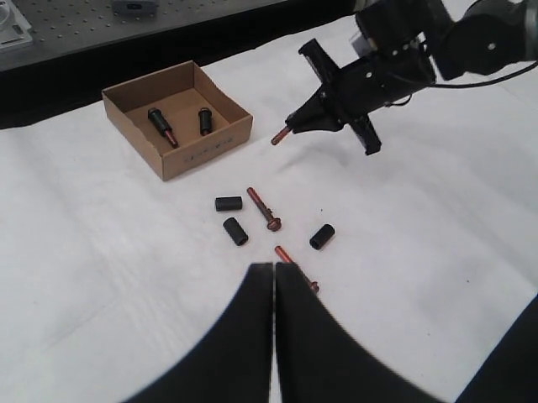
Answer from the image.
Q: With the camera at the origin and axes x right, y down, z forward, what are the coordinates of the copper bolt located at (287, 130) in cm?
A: (2.1, -6.4, 49.8)
